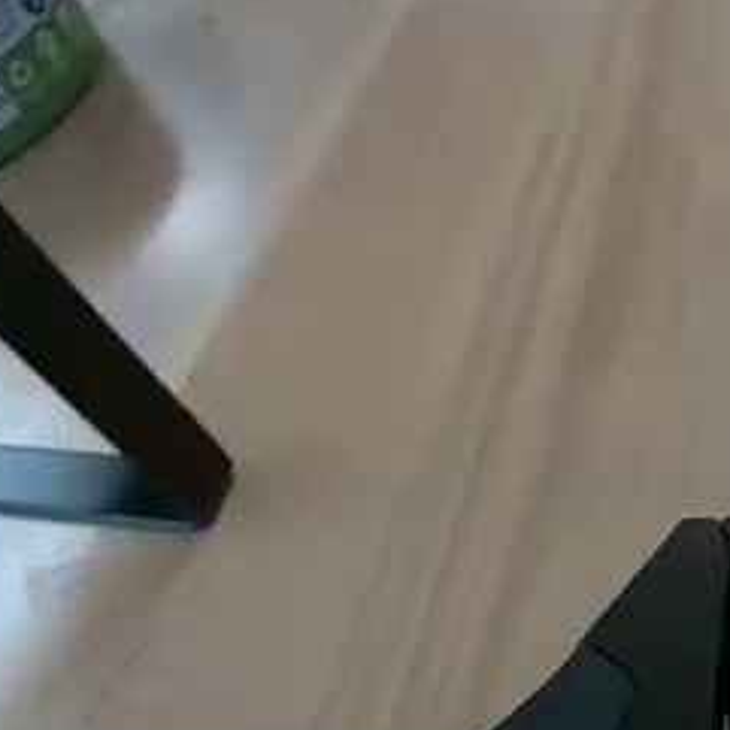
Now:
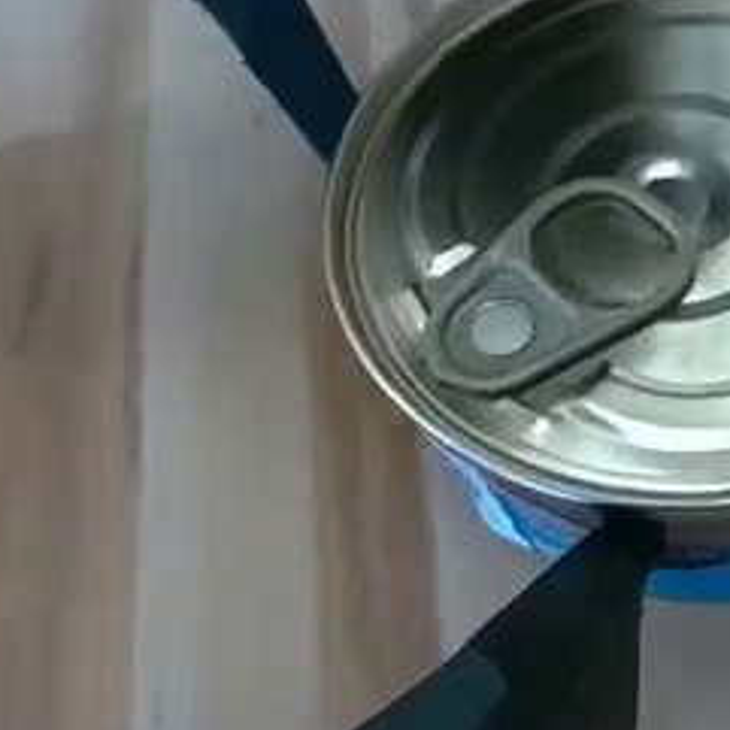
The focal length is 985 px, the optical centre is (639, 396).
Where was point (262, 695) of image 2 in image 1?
out of view
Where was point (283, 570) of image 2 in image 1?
out of view
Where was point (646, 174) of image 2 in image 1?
out of view
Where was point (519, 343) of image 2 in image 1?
out of view
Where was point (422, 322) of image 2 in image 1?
out of view
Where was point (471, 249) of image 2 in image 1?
out of view
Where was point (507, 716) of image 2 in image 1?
on the gripper
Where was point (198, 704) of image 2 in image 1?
out of view
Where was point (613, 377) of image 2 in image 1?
out of view
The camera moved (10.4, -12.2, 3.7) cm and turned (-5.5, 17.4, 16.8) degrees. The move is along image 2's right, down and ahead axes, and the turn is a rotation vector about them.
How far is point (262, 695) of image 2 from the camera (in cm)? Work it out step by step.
In image 1: out of view, so can't triangulate
Depth by eye ≈ 13.2 cm
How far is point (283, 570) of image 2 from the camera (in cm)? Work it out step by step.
In image 1: out of view, so can't triangulate
Depth by eye ≈ 14.0 cm
